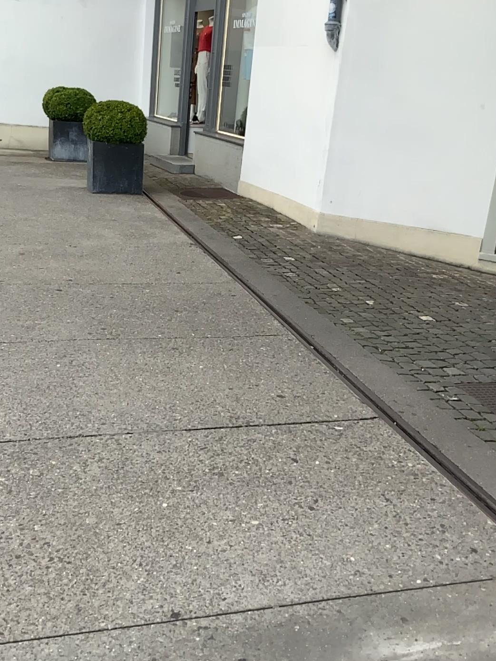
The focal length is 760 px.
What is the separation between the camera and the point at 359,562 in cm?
236

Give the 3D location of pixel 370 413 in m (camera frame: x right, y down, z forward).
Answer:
(0.55, 0.37, 3.46)

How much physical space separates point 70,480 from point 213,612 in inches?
32.8

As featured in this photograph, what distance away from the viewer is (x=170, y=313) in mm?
4556

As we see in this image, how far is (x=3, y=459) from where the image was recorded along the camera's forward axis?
2.78 m

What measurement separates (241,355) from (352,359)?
0.58m

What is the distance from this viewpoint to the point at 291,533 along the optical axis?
2.47 meters

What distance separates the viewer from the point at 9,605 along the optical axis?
2.04 m

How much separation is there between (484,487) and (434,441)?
379 mm

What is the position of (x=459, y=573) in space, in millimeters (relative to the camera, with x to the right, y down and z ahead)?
(640, 737, 2355)

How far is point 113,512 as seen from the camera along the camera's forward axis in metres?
2.51

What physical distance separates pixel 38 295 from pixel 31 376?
4.15 feet

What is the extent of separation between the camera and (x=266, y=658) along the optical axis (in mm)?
1942

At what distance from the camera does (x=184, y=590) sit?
2161 millimetres

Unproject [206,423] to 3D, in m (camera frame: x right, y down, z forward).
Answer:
(-0.18, 0.39, 3.21)

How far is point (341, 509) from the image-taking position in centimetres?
264
